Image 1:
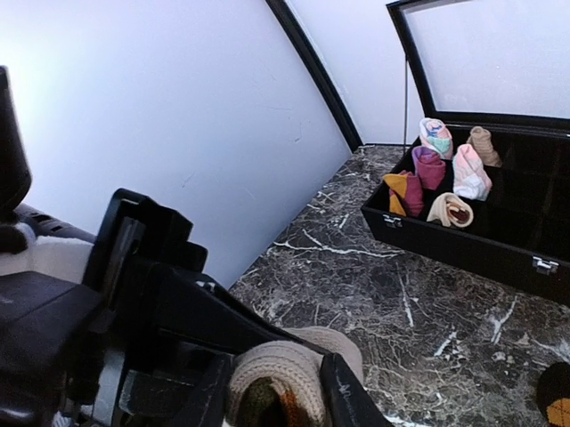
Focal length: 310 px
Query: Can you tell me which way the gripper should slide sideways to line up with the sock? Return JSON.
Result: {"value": "right"}
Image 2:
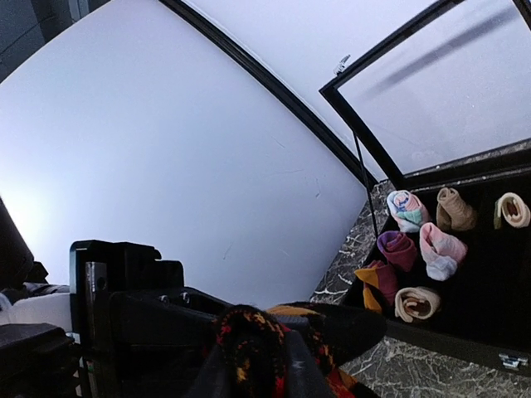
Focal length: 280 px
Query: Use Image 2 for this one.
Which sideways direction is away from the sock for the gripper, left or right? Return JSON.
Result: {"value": "left"}
